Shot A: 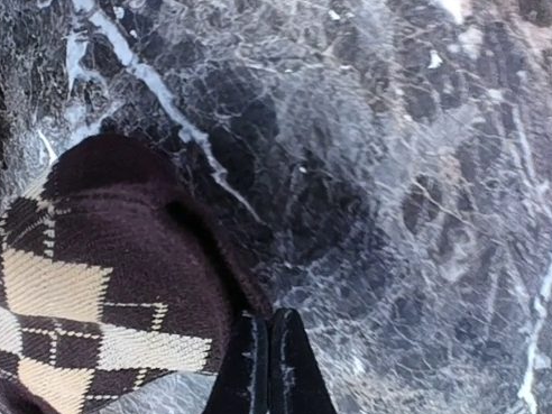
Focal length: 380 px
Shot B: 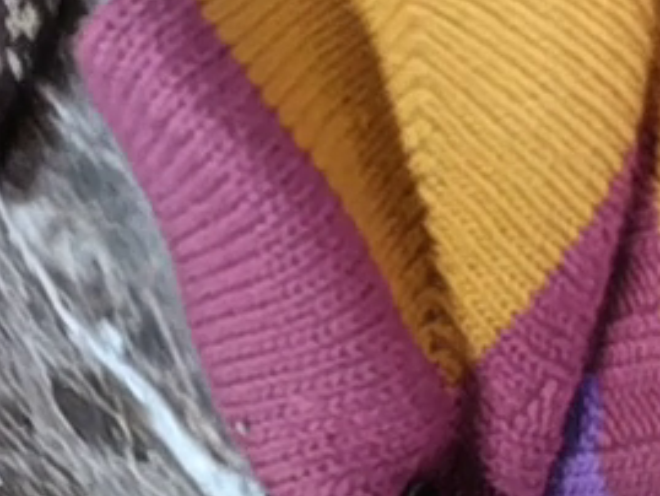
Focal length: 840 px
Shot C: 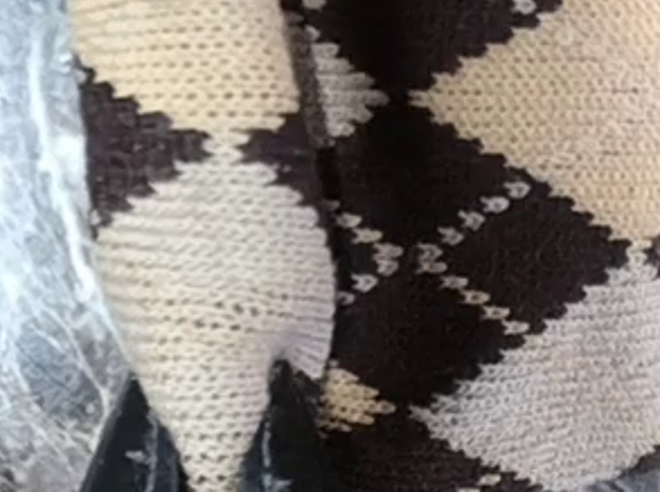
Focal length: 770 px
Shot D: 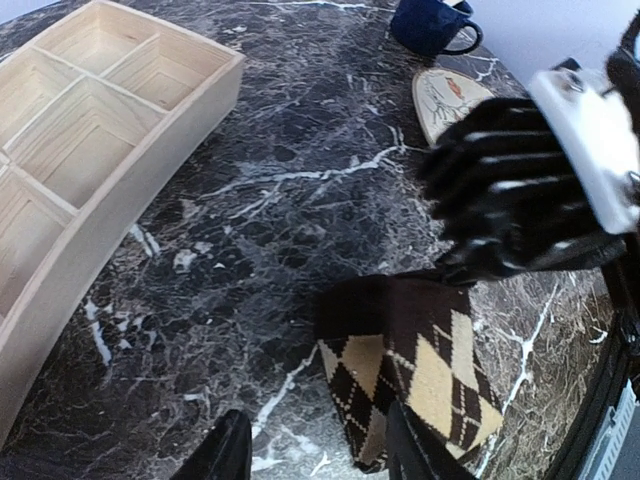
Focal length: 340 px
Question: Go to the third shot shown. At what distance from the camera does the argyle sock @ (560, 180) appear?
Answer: 89 mm

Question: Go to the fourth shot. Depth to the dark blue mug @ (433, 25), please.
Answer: 348 mm

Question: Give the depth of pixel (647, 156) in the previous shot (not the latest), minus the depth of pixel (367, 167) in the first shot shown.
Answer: -32 mm

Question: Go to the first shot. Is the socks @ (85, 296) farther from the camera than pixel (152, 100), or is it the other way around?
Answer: pixel (152, 100)

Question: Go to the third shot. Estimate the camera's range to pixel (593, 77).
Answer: 85 mm

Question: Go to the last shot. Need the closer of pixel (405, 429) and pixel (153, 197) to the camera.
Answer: pixel (405, 429)

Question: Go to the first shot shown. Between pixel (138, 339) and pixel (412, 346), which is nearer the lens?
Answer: pixel (138, 339)

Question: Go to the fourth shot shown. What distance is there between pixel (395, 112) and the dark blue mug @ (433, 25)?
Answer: 155 mm

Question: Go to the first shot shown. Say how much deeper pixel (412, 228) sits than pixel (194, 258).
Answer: 36 mm

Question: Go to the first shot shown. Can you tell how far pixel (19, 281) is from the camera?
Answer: 92 mm

